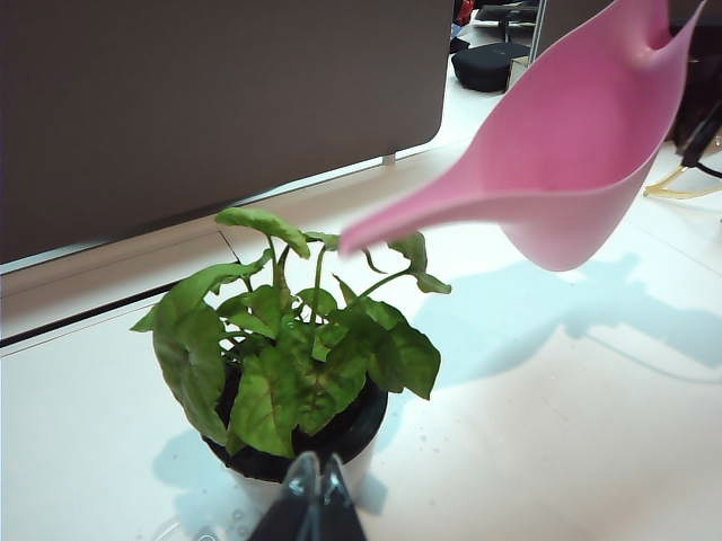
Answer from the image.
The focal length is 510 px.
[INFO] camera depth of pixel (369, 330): 29.8 cm
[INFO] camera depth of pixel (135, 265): 68.2 cm
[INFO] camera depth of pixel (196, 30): 60.5 cm
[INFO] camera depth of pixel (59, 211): 65.2 cm
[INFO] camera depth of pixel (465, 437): 48.4 cm
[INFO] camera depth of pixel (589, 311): 61.2 cm
